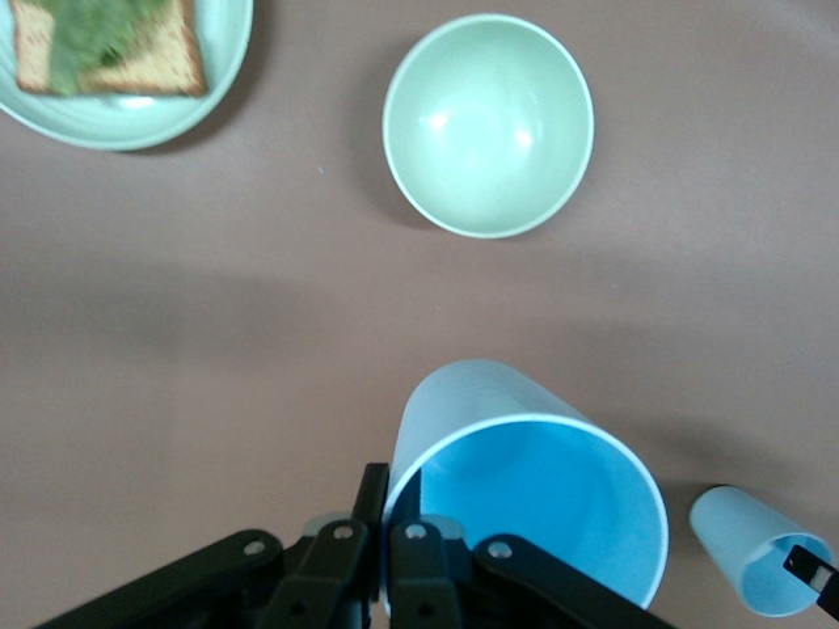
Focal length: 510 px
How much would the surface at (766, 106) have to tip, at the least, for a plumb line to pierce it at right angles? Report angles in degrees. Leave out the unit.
0
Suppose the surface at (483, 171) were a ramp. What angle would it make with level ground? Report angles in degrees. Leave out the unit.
12
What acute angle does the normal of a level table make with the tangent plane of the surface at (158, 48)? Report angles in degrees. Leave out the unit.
88
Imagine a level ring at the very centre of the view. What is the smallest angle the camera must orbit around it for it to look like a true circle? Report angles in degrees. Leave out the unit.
14
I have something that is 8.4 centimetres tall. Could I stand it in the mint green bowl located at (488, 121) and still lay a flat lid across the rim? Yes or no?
no
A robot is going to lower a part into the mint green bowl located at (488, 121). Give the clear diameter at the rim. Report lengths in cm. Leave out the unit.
12.6
